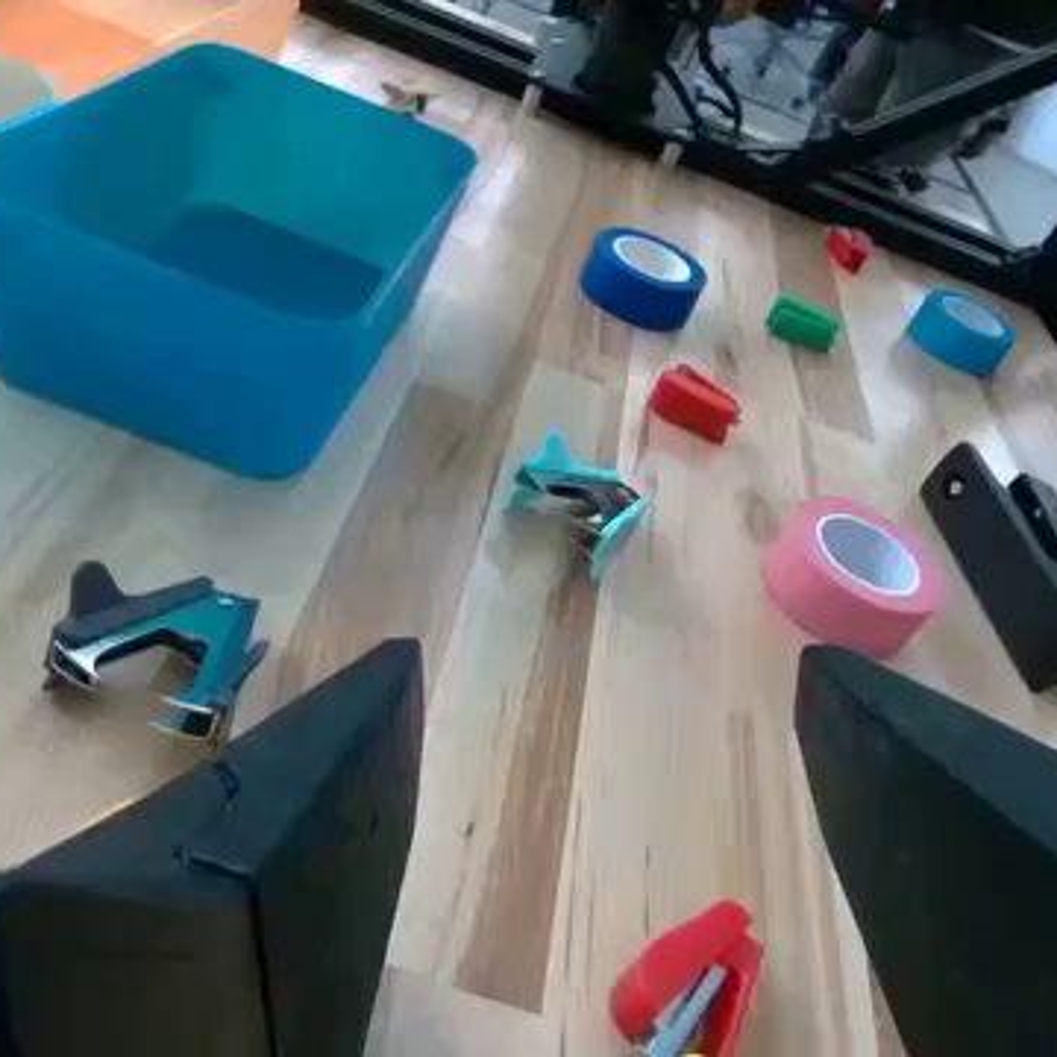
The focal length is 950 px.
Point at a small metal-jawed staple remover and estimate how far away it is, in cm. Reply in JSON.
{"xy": [192, 618], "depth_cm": 24.5}
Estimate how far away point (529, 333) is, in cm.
44.6
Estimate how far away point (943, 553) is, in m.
0.42
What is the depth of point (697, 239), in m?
0.61
